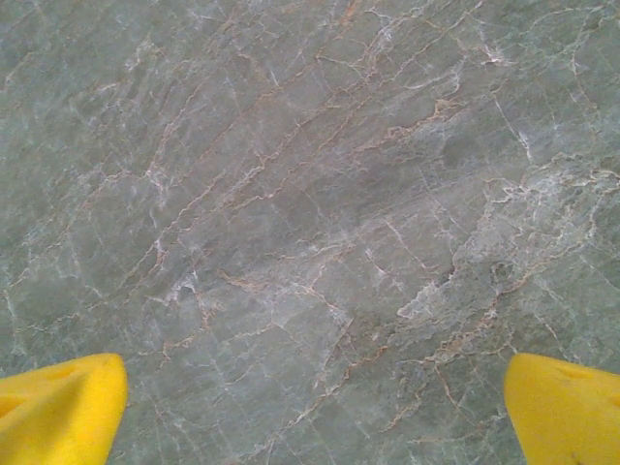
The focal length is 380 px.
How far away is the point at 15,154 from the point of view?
0.920 ft

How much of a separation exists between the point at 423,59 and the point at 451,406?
0.490 feet

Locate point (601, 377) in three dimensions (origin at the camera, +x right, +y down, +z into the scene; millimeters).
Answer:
(58, 30, 76)

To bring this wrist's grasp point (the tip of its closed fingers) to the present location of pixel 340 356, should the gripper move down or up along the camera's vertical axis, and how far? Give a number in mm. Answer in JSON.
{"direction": "down", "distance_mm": 21}

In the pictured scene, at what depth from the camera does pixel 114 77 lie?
250 millimetres

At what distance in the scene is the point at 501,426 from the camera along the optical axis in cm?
14.1

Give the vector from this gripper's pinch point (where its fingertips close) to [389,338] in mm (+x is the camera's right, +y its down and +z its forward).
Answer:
(32, 11, 68)

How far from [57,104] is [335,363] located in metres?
0.27

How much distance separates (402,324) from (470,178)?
6.7cm

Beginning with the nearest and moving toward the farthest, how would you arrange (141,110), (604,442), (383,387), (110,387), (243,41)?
(604,442), (110,387), (383,387), (243,41), (141,110)

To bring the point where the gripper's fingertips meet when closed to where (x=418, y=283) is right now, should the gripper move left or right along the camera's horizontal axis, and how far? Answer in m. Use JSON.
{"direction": "right", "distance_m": 0.044}

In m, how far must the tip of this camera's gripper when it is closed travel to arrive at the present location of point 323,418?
0.09

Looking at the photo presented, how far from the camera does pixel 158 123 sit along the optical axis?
0.23 metres

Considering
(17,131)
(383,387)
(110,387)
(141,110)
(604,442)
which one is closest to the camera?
(604,442)

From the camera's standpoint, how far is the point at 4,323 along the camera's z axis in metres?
0.26

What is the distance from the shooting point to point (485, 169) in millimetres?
156

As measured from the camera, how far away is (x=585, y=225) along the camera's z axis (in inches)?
5.51

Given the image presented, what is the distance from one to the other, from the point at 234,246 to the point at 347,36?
12.0 centimetres

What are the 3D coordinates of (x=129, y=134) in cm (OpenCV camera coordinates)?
(-11.7, -6.0, 23.8)

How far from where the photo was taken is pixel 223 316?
0.19 m

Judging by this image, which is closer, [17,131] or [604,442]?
[604,442]

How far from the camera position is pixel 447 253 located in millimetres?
157

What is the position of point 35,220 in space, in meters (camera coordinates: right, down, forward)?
(-0.194, -0.006, 0.261)

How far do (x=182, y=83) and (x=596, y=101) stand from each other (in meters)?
0.21

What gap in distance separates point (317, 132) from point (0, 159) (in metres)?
0.26

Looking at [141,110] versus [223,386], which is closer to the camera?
[223,386]

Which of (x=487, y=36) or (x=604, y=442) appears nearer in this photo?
(x=604, y=442)
